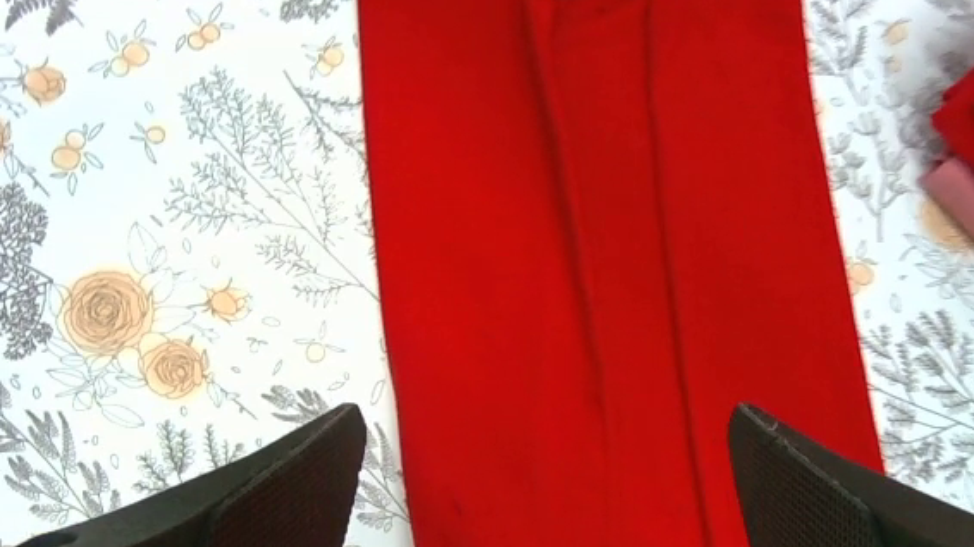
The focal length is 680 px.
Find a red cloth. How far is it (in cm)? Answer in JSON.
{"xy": [610, 257], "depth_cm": 33.6}
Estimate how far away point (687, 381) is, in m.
0.334
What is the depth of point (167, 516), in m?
0.085
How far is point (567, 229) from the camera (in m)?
0.336
